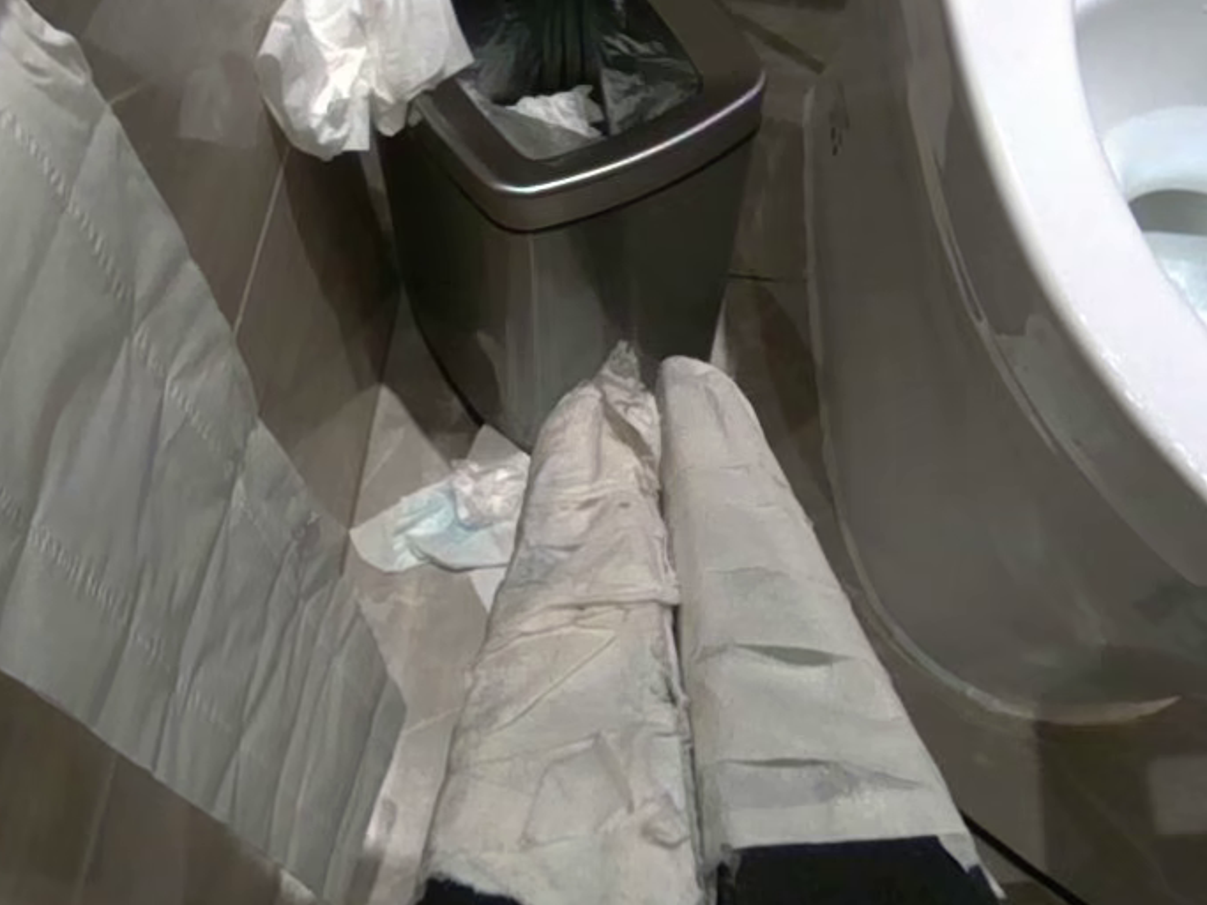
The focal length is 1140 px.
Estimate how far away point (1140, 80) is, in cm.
59.4
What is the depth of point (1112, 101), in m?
0.594
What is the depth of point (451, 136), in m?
0.608
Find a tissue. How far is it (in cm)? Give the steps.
Location: (366, 39)
Endpoints: (262, 88), (458, 27)
Size in pixels = √((458 − 262)² + (88 − 27)²) = 205 px
Actual size ≈ 10.8 cm
Depth = focal length × actual size ÷ size in pixels = 1140 × 10.8 ÷ 205 = 60.1 cm
